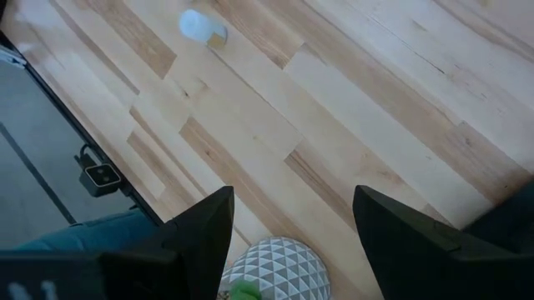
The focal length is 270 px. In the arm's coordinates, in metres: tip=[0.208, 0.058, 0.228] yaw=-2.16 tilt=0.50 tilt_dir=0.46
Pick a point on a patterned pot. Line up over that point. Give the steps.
Patterned pot: pixel (279, 263)
Where the gripper would land: (365, 147)
Offset right in the image: about -0.079 m
Offset up in the image: about -0.129 m
Image right, in the arm's axes = (cos(yaw), sin(yaw)) = (cos(-2.16), sin(-2.16)) = (-0.556, -0.831)
Image up, in the arm's axes = (-sin(yaw), cos(yaw)) = (0.831, -0.556)
Move = offset right * image right + offset up * image up = -0.079 * (-0.556, -0.831) + (-0.129) * (0.831, -0.556) = (-0.063, 0.137) m
Goal = tip + move = (0.208, 0.058) + (-0.063, 0.137) = (0.145, 0.195) m
Distance to move = sqrt((-0.063)^2 + 0.137^2) = 0.151 m
Lined up before moving (within 0.02 m)? 0.151 >= 0.02, so no
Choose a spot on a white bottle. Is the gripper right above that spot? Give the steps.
White bottle: pixel (201, 28)
Where the gripper would land: (365, 147)
Offset right in the image: about -0.186 m
Offset up in the image: about 0.142 m
Image right, in the arm's axes = (cos(yaw), sin(yaw)) = (cos(-2.16), sin(-2.16)) = (-0.556, -0.831)
Image up, in the arm's axes = (-sin(yaw), cos(yaw)) = (0.831, -0.556)
Move = offset right * image right + offset up * image up = -0.186 * (-0.556, -0.831) + 0.142 * (0.831, -0.556) = (0.221, 0.076) m
Goal = tip + move = (0.208, 0.058) + (0.221, 0.076) = (0.429, 0.134) m
Distance to move = sqrt(0.221^2 + 0.076^2) = 0.234 m
Lined up (within 0.02 m)? 0.234 >= 0.02, so no
